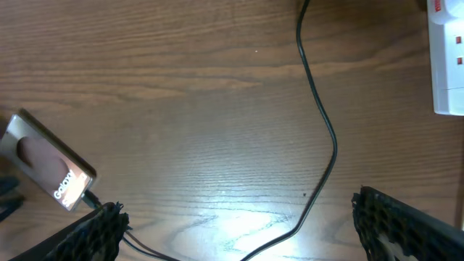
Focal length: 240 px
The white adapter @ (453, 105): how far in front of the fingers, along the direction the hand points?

172 mm

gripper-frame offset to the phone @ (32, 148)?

left 307 mm / down 105 mm / forward 243 mm

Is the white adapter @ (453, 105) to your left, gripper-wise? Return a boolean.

false

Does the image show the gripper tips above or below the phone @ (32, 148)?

below

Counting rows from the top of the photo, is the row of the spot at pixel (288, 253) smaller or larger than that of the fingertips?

larger

